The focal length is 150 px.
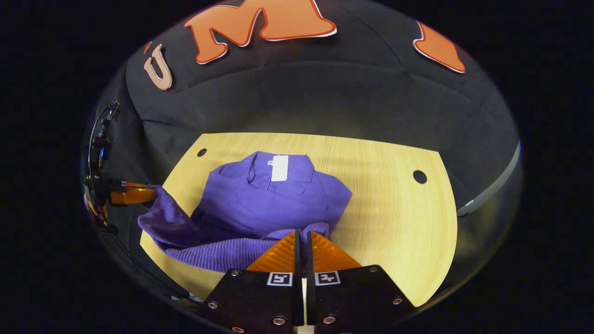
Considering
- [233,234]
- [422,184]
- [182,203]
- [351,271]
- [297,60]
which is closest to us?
[351,271]

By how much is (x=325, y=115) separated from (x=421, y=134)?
31.8 centimetres

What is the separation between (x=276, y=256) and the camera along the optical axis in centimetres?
9.4

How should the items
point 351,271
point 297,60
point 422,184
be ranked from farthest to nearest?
point 422,184
point 297,60
point 351,271

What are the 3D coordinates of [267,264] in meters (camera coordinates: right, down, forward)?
(-0.022, 0.074, 0.083)

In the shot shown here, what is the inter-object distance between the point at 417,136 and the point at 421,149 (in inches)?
4.48

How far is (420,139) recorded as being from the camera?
360 millimetres

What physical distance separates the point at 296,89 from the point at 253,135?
0.33 metres

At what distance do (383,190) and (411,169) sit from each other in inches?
6.07

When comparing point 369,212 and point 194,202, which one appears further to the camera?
point 194,202

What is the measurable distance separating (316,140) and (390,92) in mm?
311

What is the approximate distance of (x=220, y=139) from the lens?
0.60 m

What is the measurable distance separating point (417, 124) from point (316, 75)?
31.6cm

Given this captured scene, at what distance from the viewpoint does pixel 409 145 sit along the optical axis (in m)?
0.41

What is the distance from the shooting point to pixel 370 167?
1.320 feet

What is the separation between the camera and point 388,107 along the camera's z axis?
11.46 inches

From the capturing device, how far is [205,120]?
0.50 meters

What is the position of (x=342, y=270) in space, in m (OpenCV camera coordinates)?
(0.026, 0.067, 0.067)

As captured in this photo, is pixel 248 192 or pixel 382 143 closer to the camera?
pixel 248 192

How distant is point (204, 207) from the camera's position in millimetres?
345

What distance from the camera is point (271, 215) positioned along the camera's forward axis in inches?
12.68

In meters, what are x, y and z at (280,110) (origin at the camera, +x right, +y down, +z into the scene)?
(-0.054, -0.204, 0.408)

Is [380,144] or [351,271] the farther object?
[380,144]
